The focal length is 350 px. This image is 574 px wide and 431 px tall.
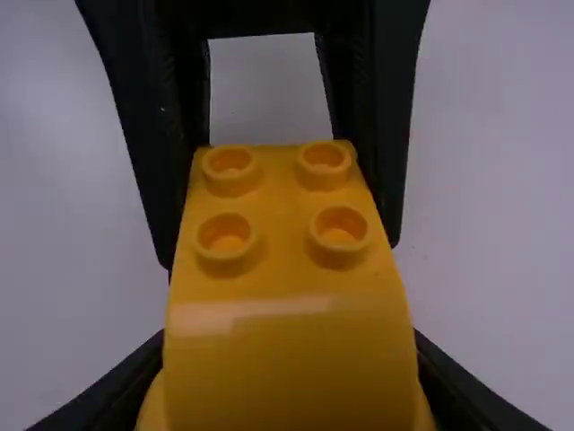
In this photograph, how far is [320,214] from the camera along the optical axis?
0.217ft

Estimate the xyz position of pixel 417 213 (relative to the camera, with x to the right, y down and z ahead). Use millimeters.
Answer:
(51, -3, 138)

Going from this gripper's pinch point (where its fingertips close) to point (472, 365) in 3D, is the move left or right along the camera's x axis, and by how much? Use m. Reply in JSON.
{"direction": "right", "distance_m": 0.053}

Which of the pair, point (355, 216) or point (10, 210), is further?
point (10, 210)

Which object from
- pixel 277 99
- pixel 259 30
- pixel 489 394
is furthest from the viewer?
pixel 277 99

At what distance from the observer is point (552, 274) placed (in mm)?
120

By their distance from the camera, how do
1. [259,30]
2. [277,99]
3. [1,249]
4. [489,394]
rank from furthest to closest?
1. [277,99]
2. [1,249]
3. [259,30]
4. [489,394]

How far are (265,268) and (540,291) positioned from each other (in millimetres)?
105

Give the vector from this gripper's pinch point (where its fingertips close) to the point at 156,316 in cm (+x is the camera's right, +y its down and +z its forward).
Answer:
(-4.3, -0.4, 1.7)

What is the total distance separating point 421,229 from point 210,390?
105 mm

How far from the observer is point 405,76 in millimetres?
68

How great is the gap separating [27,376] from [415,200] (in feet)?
0.472

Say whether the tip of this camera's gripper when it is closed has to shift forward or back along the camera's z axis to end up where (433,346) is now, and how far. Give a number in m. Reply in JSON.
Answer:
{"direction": "back", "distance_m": 0.017}

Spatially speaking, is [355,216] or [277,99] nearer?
[355,216]

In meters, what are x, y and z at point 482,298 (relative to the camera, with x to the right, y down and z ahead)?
(0.064, 0.026, 0.115)

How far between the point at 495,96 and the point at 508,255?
109mm

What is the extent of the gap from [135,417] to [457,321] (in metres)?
0.093

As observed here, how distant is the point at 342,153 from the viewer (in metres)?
0.077

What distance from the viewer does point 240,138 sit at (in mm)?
169

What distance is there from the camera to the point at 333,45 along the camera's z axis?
98 mm

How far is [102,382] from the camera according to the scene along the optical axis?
0.212ft

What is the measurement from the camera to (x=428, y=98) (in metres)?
0.190

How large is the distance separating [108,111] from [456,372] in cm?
19.4

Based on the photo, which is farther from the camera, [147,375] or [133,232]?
[133,232]

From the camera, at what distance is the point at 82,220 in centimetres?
13.8

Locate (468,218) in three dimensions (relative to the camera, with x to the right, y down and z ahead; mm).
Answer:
(70, 0, 136)

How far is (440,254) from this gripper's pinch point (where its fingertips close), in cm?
6.6
